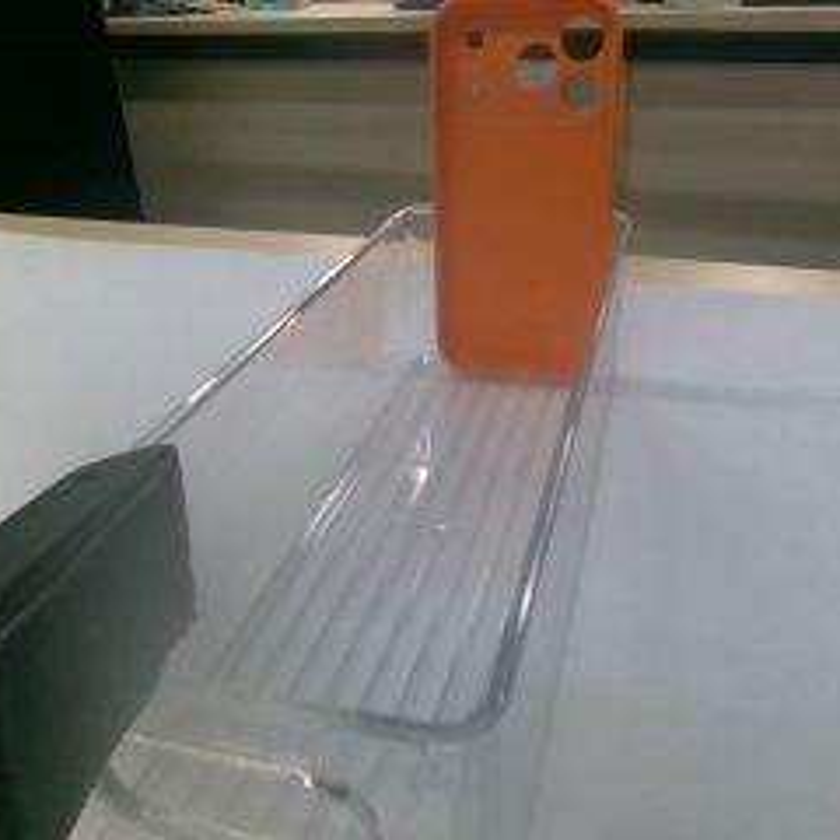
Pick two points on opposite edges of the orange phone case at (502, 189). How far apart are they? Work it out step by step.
Actual size ≈ 7.4 cm
Opposite edges: (435, 189), (614, 189)
Size in pixels = 614 - 435 = 179 px
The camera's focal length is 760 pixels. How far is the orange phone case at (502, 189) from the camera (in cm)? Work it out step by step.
Distance = focal length · actual size / size in pixels = 760 · 7.4 / 179 = 31.4 cm
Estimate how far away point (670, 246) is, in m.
1.563
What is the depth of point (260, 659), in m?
0.214
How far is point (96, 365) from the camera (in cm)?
37.5
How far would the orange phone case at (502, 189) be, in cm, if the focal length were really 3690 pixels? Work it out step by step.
Distance = focal length · actual size / size in pixels = 3690 · 7.4 / 179 = 152.5 cm
